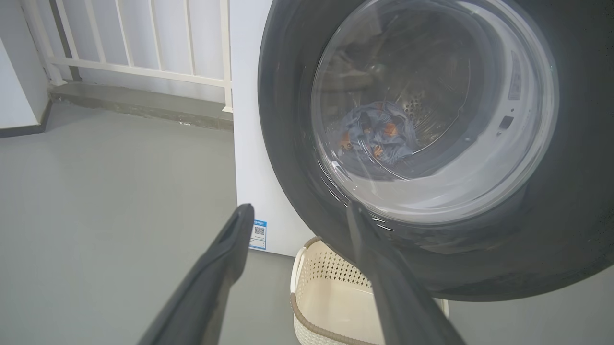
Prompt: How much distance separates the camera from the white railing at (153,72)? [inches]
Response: Approximately 45.0in.

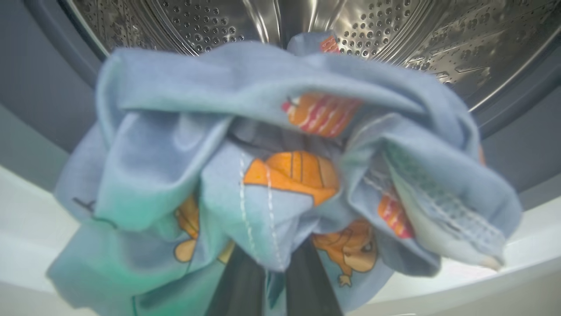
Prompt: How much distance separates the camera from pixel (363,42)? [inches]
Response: Approximately 13.9in.

